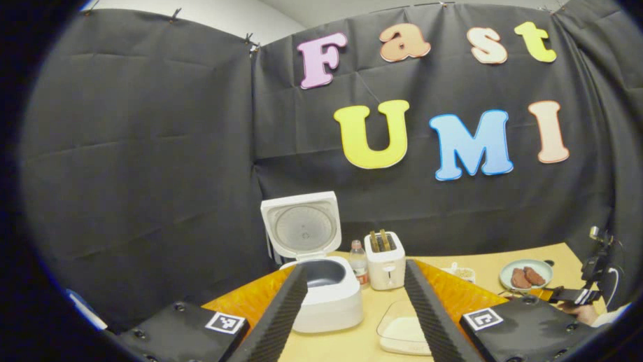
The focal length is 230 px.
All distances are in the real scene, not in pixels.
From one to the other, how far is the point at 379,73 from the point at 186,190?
1085 millimetres

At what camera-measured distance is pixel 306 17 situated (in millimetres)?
2242

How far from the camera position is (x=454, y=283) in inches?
3.88

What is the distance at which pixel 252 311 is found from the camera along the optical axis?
0.296ft

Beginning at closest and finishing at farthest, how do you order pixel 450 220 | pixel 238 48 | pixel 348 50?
1. pixel 450 220
2. pixel 348 50
3. pixel 238 48

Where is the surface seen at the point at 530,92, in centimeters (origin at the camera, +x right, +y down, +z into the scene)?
(86.1, -41.0, 54.8)

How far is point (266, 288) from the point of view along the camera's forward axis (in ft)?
0.379

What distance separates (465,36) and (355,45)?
56.6 cm

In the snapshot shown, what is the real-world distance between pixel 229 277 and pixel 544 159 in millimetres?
1590

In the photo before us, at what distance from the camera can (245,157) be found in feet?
3.989

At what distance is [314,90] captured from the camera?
108.6 centimetres

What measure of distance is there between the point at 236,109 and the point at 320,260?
1.012 m

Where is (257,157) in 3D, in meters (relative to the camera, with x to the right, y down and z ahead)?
(-0.380, -0.154, 1.280)

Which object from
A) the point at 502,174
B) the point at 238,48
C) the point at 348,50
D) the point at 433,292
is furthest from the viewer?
the point at 238,48

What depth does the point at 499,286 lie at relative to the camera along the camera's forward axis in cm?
48.3

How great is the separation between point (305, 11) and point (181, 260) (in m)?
3.184

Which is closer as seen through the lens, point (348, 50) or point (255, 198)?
point (348, 50)

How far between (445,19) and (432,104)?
0.545m

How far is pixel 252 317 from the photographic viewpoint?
3.34 inches

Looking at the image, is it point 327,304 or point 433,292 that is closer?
point 433,292

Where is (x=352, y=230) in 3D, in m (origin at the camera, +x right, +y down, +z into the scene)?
(0.150, 0.276, 1.072)

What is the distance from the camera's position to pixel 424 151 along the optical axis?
864mm

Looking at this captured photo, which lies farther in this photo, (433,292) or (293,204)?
(293,204)
